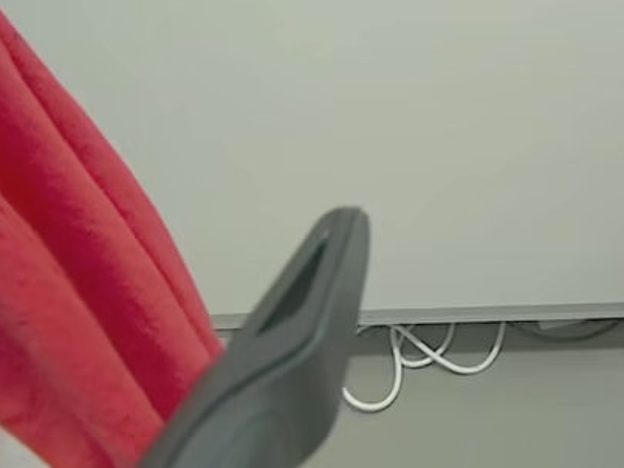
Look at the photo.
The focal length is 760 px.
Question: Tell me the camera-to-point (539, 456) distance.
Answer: 0.74 m

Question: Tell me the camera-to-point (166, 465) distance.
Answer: 0.08 m

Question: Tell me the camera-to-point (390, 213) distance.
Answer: 0.81 m

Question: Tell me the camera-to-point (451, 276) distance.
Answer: 0.83 m

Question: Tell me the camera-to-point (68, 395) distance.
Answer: 0.18 m

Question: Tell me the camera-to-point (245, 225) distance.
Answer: 0.88 m

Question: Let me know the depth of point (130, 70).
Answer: 0.82 m

